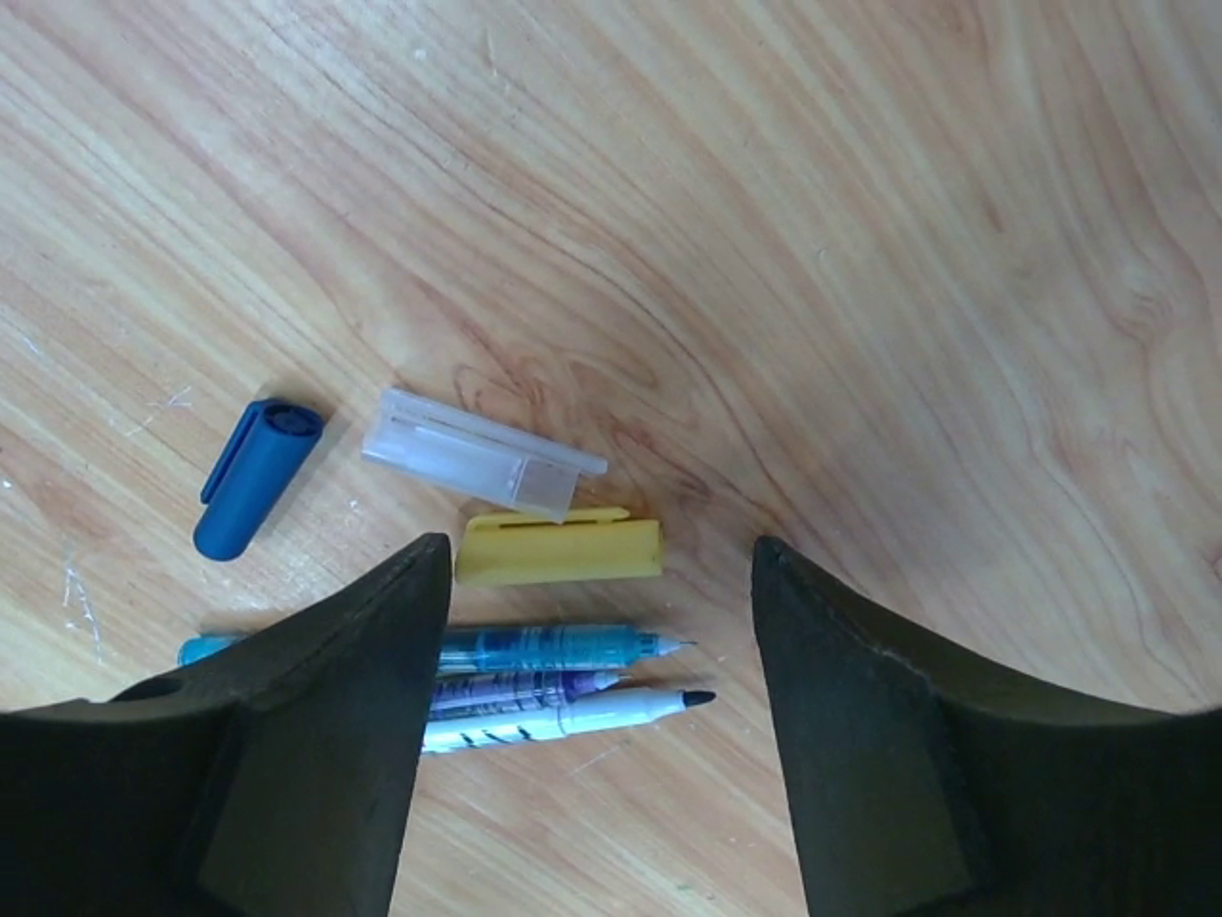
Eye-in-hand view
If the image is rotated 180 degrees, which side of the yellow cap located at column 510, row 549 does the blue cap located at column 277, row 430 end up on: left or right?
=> right
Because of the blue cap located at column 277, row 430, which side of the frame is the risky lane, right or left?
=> left
